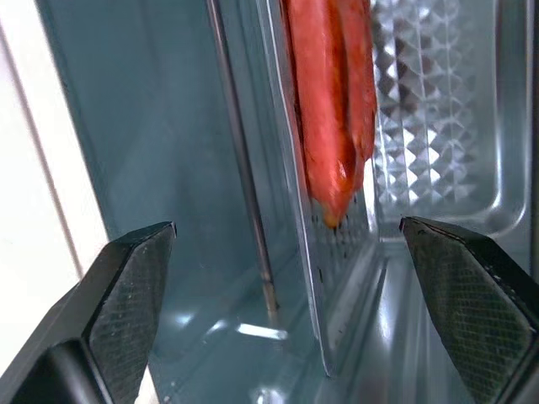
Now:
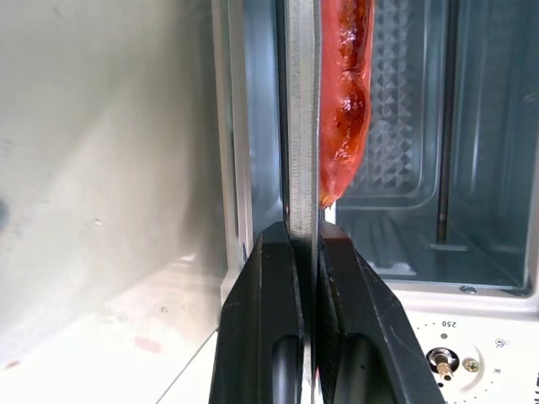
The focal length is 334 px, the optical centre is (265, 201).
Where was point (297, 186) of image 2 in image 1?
moved
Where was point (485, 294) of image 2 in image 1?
out of view
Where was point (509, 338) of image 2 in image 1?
out of view
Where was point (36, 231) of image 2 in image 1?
out of view
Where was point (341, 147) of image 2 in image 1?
moved
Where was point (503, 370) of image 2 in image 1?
out of view
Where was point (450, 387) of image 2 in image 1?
out of view
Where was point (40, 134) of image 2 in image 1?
out of view
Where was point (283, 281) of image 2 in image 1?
on the gripper
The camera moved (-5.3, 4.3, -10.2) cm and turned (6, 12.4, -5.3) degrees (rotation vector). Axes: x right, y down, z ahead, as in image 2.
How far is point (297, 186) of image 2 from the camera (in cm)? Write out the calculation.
In image 1: it moved, so can't triangulate
Depth by eye ≈ 7.7 cm
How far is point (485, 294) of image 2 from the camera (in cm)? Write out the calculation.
In image 1: out of view, so can't triangulate
Depth by eye ≈ 19.2 cm
